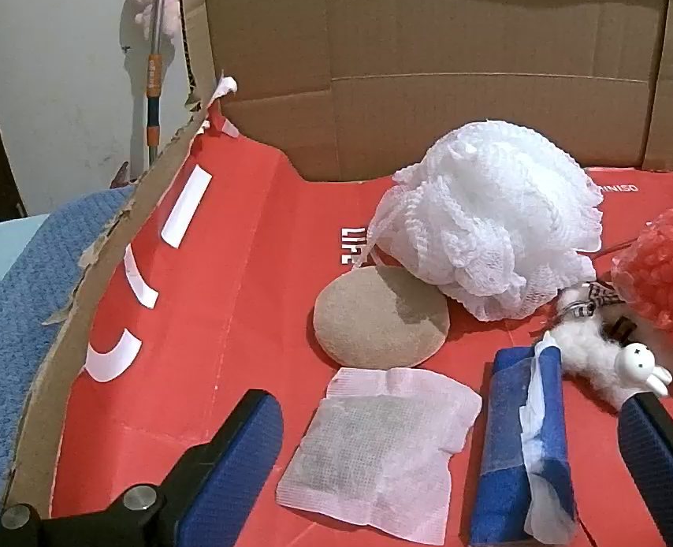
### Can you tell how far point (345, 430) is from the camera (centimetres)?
~15.0 centimeters

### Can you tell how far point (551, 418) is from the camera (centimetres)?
~13.6 centimeters

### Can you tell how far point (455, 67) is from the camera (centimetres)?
~26.0 centimeters

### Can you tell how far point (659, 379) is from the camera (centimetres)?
~13.8 centimeters

